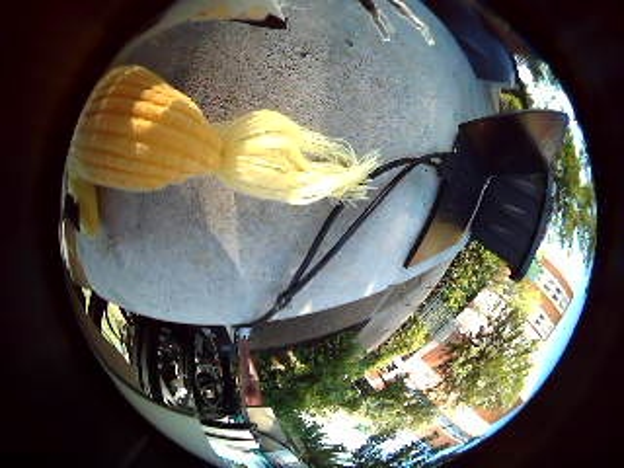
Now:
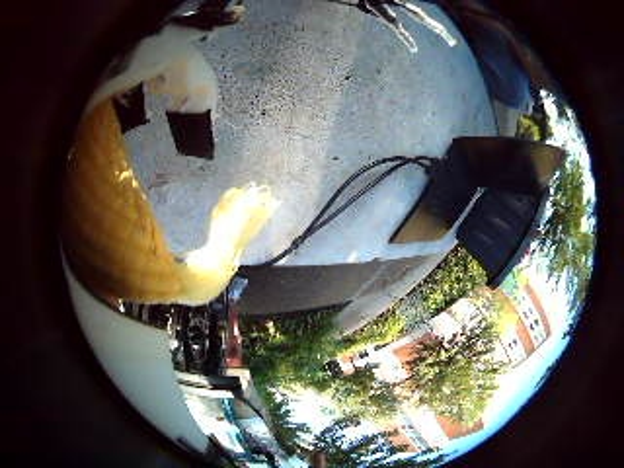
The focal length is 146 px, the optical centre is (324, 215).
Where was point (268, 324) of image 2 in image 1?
[286, 355]
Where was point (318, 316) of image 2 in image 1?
[338, 340]
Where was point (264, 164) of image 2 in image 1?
[207, 208]
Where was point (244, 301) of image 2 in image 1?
[257, 336]
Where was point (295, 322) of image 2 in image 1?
[314, 350]
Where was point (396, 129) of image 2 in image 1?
[393, 122]
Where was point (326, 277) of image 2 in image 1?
hidden
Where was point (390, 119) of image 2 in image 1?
[382, 109]
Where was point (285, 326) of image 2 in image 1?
[305, 355]
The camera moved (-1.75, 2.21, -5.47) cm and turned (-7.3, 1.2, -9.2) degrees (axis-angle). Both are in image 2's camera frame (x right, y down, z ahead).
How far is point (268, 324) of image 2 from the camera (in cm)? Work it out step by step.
Same point in image 1: (286, 355)
Lens distortion: too large to triangulate
Estimated depth ≈ 152.3 cm
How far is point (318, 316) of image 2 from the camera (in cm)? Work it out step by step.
Same point in image 1: (338, 340)
Lens distortion: too large to triangulate
Estimated depth ≈ 190.9 cm
